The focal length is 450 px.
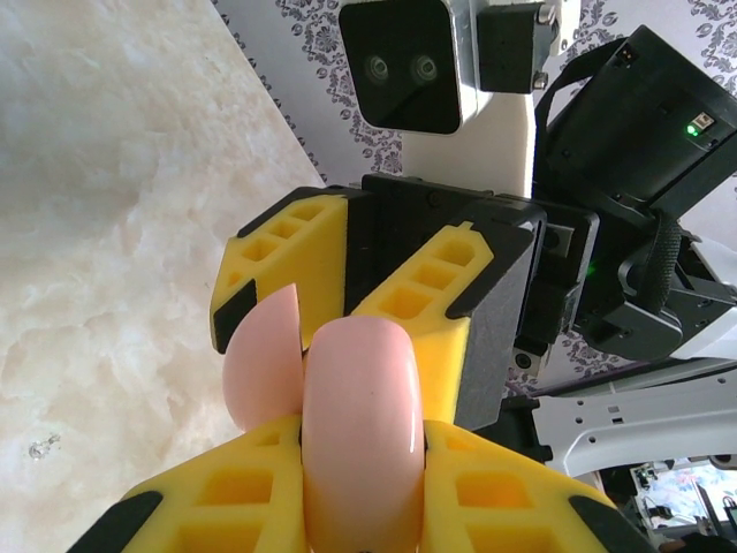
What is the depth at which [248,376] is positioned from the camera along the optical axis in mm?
91

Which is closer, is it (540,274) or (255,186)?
(540,274)

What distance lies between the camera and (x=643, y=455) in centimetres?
37.5

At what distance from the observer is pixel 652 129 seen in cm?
17.2

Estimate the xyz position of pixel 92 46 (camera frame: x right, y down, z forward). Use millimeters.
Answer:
(-192, -167, 321)

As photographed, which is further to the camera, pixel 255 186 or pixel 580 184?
pixel 255 186

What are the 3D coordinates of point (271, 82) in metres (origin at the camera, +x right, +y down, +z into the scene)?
(-0.121, -0.267, 0.608)

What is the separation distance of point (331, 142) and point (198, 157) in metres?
0.29

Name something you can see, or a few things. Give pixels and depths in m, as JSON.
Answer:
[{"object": "case", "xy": [359, 426], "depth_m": 0.067}]

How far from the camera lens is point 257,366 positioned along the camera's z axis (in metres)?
0.09

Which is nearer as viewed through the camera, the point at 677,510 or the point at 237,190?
the point at 237,190

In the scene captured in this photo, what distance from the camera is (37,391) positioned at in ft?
0.69

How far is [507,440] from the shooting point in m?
0.40

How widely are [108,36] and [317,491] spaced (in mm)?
392

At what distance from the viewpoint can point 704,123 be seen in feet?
0.55

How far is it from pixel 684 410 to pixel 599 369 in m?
0.33

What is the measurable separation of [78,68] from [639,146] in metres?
0.34

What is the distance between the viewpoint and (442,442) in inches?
3.04
